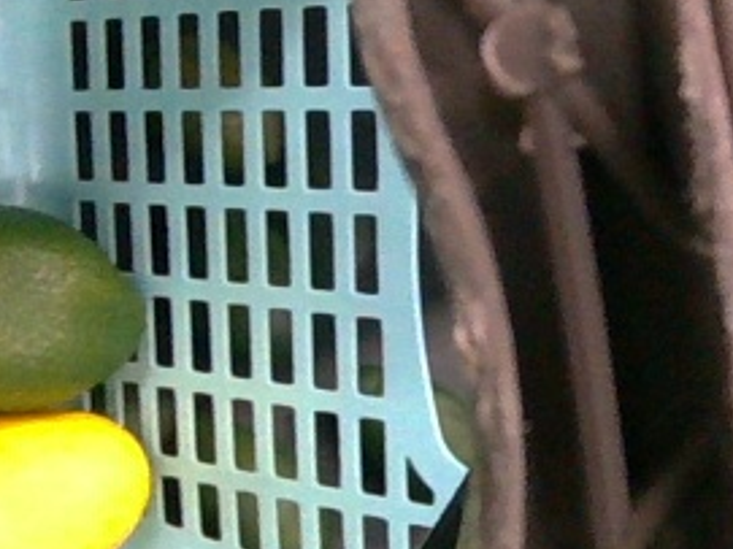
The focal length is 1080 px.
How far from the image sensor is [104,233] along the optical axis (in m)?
0.35

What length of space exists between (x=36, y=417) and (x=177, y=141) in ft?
0.28

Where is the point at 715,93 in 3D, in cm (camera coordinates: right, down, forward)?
(2.4, -1.2, 7.1)

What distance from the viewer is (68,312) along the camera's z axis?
314 mm

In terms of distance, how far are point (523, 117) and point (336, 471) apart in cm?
24.3

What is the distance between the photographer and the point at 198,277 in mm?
326

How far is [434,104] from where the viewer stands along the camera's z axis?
2.83 inches

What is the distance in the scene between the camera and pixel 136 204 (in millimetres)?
335

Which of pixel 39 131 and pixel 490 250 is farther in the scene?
pixel 39 131

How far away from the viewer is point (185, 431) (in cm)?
34.1

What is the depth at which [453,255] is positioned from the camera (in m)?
0.07

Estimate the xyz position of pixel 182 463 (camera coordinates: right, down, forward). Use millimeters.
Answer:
(-54, 57, 344)

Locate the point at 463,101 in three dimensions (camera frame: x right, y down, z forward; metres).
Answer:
(0.007, -0.012, 0.073)

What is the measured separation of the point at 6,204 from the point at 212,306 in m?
0.07

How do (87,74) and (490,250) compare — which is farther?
(87,74)

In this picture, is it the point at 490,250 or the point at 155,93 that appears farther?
the point at 155,93

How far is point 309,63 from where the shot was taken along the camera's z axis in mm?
284

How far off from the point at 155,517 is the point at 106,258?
3.30 inches

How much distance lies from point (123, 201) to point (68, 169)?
0.03 m

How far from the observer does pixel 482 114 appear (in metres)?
0.07

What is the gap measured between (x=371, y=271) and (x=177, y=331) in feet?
0.25
